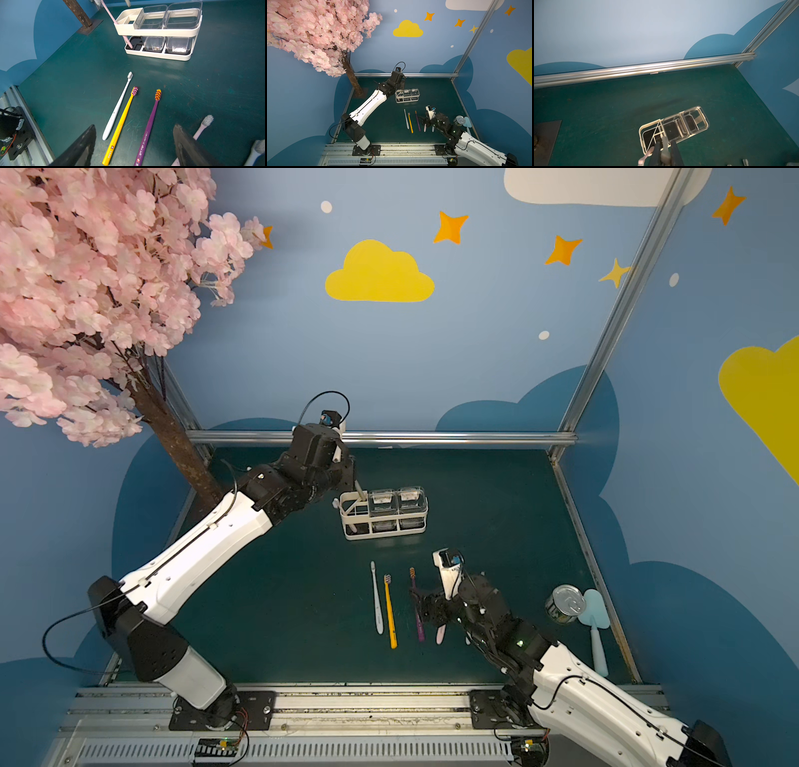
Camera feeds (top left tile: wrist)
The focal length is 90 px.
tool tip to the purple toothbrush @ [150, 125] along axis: 8.5 cm
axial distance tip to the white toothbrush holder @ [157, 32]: 21.0 cm
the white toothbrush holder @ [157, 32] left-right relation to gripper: Right
